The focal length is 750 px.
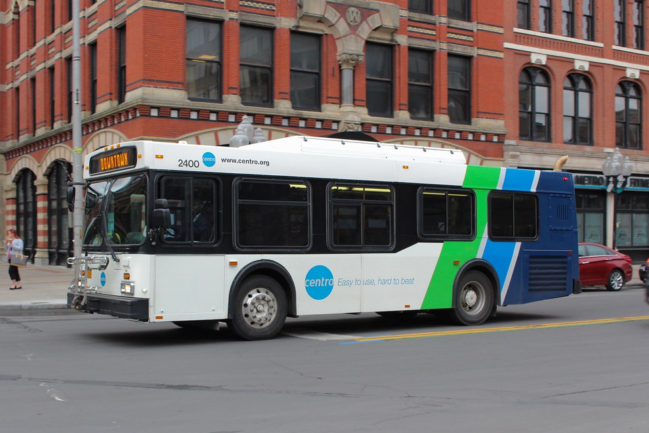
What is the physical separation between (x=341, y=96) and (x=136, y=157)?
48.6 feet

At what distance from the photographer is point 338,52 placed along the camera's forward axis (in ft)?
80.8

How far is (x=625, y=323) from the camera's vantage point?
46.1ft

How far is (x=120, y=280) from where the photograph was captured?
11.0 meters

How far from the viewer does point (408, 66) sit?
26588 mm

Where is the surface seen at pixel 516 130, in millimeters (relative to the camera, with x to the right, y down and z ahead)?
(7561, -3368, 29416)

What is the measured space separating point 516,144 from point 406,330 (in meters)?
17.9

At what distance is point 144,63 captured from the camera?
21447 millimetres

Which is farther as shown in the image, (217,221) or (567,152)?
(567,152)

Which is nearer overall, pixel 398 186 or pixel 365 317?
pixel 398 186

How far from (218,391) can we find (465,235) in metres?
7.19

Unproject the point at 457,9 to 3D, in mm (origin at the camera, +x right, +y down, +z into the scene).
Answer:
(4975, -7731, 27951)

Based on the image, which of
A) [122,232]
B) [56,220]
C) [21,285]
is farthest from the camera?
[56,220]

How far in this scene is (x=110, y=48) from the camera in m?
23.7

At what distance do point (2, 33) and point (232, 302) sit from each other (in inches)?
1196

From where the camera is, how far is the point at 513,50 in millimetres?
29410

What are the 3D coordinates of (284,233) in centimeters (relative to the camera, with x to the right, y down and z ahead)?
(-63, 26, 1180)

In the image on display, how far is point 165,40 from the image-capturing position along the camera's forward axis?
21.8 meters

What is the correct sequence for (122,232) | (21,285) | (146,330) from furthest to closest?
1. (21,285)
2. (146,330)
3. (122,232)

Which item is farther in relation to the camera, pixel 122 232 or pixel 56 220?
pixel 56 220

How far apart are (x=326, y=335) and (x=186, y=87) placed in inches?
480

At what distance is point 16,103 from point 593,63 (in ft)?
85.3

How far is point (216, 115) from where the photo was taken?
883 inches
